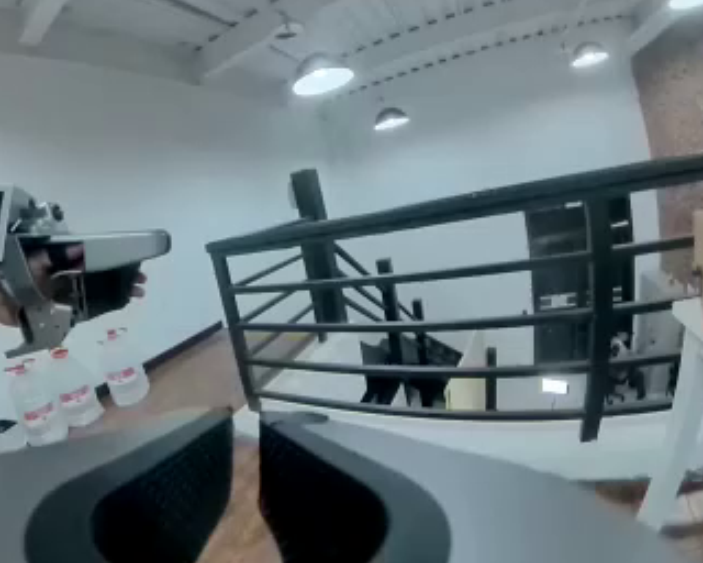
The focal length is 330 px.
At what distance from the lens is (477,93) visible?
16.862 ft

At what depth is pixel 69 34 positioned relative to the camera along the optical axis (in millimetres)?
1524

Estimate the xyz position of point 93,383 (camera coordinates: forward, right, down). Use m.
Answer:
(1.875, -1.794, 0.809)

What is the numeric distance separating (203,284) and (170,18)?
257.2 centimetres

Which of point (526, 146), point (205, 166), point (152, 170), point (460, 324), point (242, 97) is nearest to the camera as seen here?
point (460, 324)

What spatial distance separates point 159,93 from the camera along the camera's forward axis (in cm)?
243.3

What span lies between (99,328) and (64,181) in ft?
3.721

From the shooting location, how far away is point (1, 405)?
1.269 metres

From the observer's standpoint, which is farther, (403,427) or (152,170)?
(152,170)

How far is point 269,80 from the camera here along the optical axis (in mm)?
4141

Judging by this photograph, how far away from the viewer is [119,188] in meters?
2.115

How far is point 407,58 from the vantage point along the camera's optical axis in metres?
4.108

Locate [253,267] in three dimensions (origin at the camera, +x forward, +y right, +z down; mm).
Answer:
(3512, -1054, -149)

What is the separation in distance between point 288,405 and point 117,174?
2.175 m

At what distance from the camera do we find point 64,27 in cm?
147.4

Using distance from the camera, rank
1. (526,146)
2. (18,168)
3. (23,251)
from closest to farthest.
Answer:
(23,251) < (18,168) < (526,146)

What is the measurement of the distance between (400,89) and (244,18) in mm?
3549

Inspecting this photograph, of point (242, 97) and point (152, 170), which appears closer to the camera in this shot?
point (152, 170)

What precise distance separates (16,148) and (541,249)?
6730 mm

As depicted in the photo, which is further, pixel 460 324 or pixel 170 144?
pixel 170 144

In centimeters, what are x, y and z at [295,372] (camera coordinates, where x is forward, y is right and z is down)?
(198.2, -32.0, 55.7)

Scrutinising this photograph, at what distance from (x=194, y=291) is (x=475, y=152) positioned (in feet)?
16.107

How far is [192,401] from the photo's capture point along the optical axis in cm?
191.4
